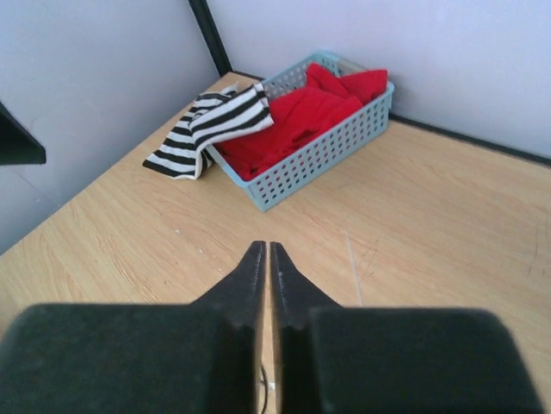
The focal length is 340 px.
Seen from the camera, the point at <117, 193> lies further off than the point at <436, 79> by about 158 mm.
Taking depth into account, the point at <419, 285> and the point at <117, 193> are 581 mm apart.
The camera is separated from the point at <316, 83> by 633 mm.
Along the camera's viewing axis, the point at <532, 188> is 454 mm out.
